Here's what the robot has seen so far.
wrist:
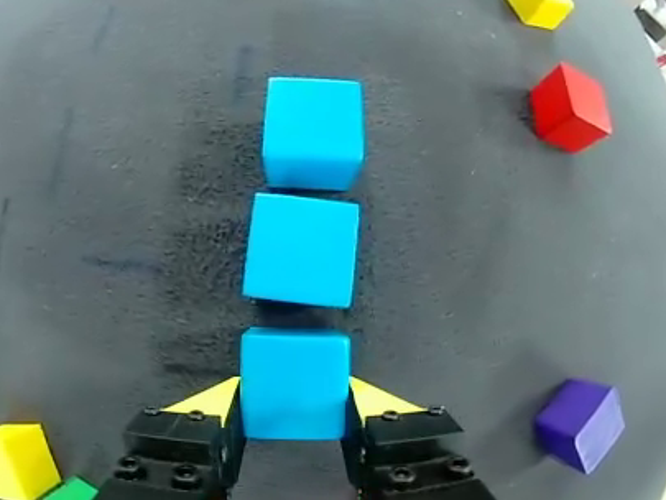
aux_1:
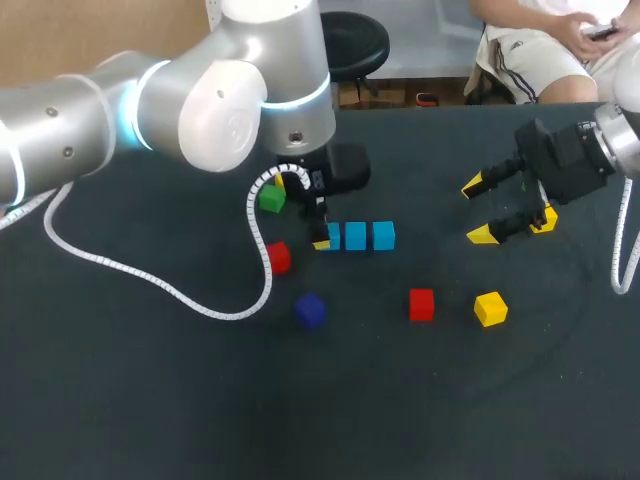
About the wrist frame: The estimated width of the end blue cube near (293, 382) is 1.2 in.
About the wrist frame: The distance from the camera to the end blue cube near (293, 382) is 3.5 in.
